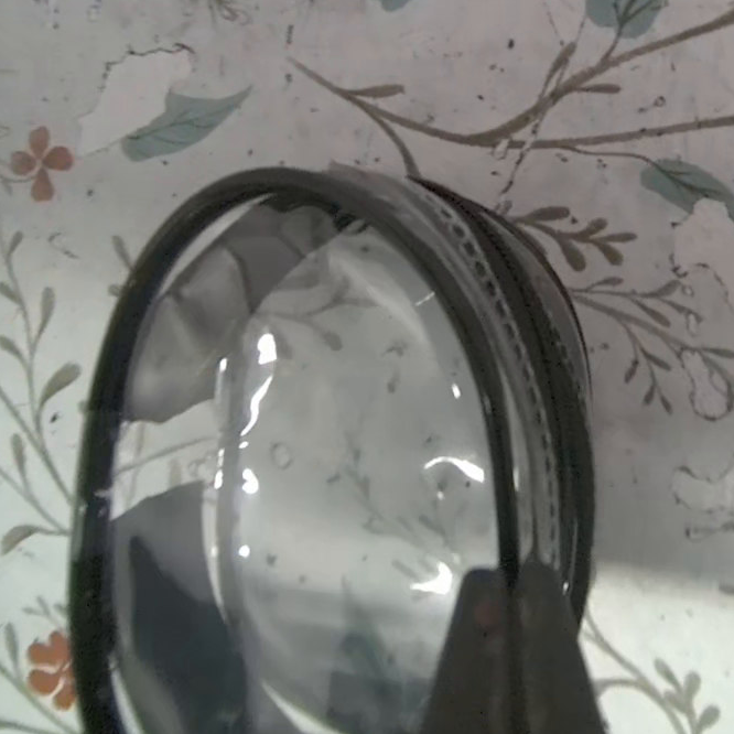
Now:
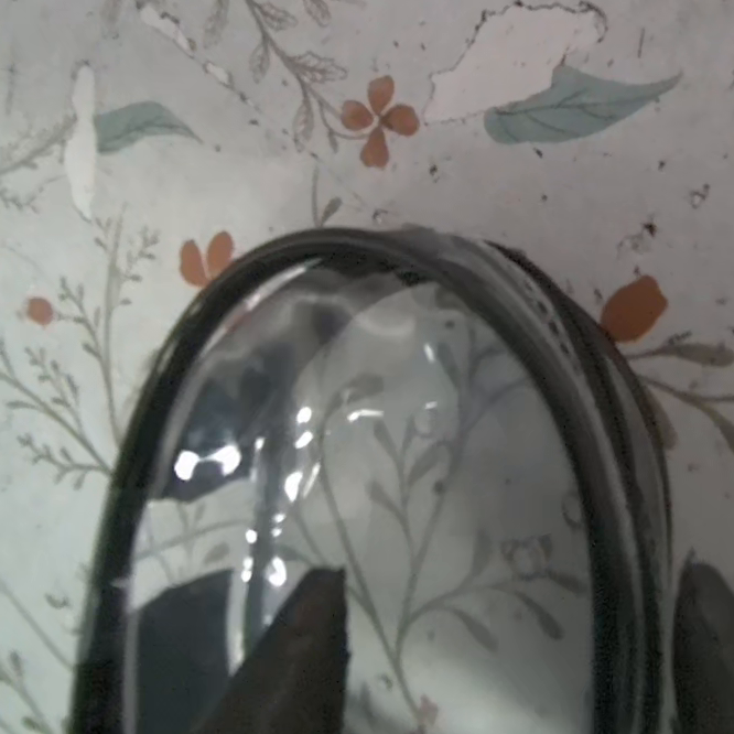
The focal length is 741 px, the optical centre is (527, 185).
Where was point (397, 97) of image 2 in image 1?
[52, 141]
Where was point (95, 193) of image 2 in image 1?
out of view
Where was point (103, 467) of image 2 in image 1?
out of view
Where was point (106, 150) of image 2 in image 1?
out of view
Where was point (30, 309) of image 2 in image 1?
out of view
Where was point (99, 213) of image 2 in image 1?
out of view
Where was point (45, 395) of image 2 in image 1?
out of view
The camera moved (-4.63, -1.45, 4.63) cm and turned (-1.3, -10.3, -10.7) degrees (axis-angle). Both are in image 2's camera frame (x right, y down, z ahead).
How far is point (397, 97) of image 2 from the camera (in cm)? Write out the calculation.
Match in image 1: (52, 141)
Lens distortion: small
Without the rotation = (52, 141) rotated by (1.3, 10.3, 10.7) degrees = (236, 61)
Shift in x = 236 - 397 = -161 px
Pixels from centre = 236 - 527 = -291 px
Depth = (focal length * move right - pixels from centre * move ahead) / shift = (741 * (-4.63) - (-291) * 4.63) / (-161) = (-3430.83 - (-1347.33)) / (-161) = -2083.5 / (-161) = 12.9 cm
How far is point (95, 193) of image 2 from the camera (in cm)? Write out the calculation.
Match in image 1: out of view, so can't triangulate
Depth by eye ~ 15.6 cm
